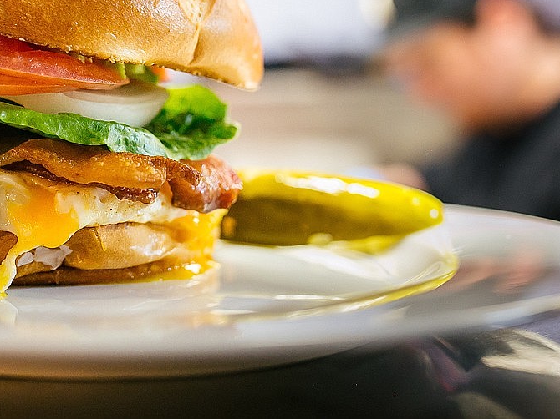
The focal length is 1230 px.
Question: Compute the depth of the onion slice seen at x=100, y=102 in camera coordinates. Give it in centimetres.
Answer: 34.2cm.

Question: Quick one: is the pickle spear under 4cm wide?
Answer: Yes.

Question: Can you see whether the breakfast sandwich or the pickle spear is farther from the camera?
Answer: The pickle spear.

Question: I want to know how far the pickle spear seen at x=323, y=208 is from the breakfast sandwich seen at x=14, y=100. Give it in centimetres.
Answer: 13.0cm.

